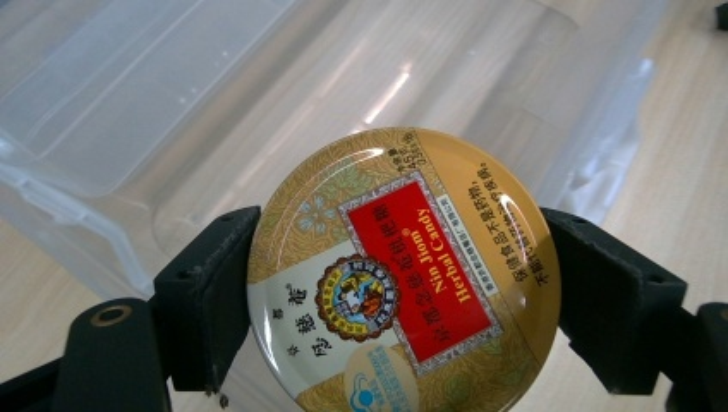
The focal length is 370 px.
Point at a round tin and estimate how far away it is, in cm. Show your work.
Pixel: (406, 280)
Opposite edges: (249, 269), (557, 269)
Size in pixels = 557 - 249 = 308 px
Actual size ≈ 6.4 cm
Depth = focal length · actual size / size in pixels = 370 · 6.4 / 308 = 7.7 cm
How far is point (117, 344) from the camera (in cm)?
5.4
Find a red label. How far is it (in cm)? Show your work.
Pixel: (395, 222)
Opposite edges: (381, 195), (456, 344)
Size in pixels = √((456 - 381)² + (344 - 195)²) = 167 px
Actual size ≈ 3.4 cm
Depth = focal length · actual size / size in pixels = 370 · 3.4 / 167 = 7.5 cm
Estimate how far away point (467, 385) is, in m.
0.074
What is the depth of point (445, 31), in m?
0.276
